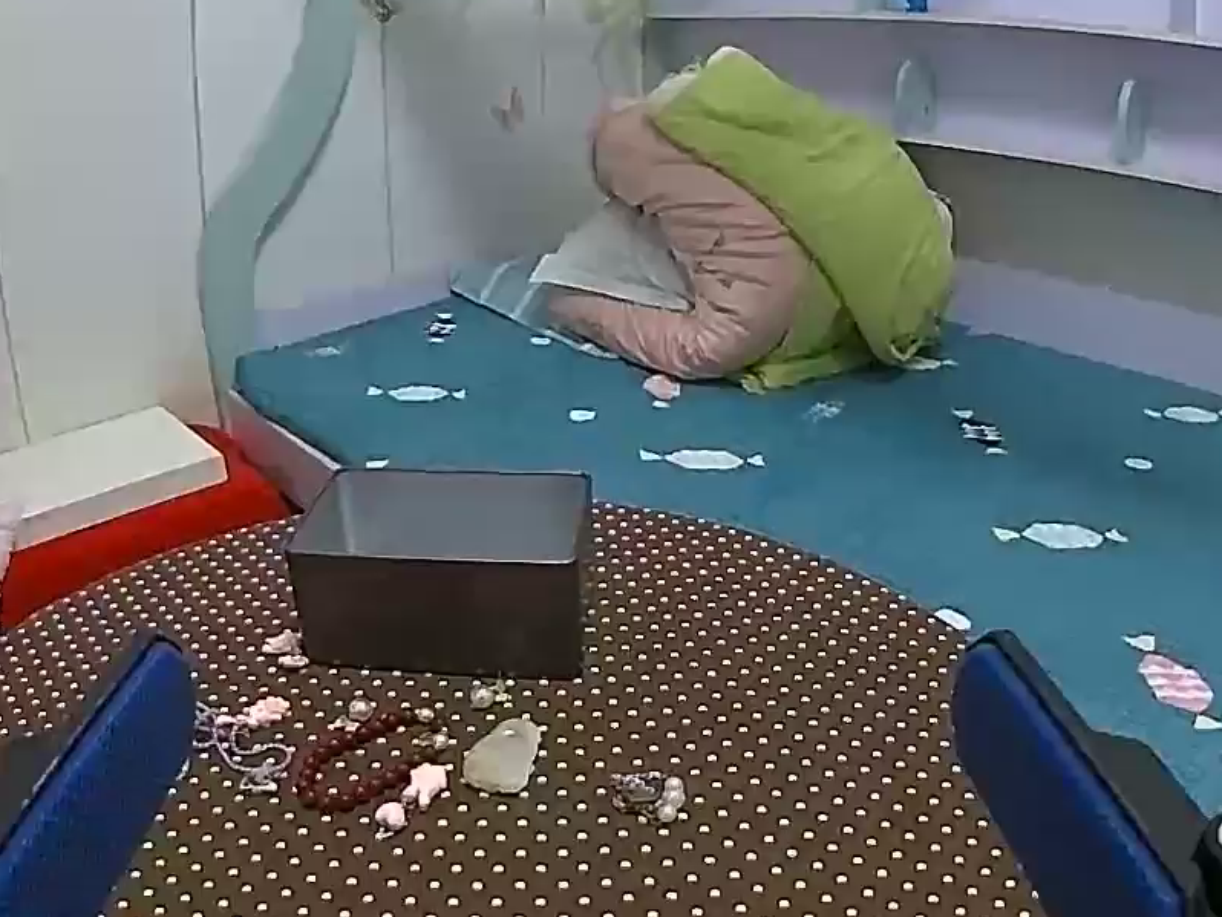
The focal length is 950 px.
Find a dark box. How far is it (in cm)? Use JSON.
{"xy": [415, 570], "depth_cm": 42.9}
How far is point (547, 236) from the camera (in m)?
2.155
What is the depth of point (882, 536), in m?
1.089
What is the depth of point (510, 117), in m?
2.011
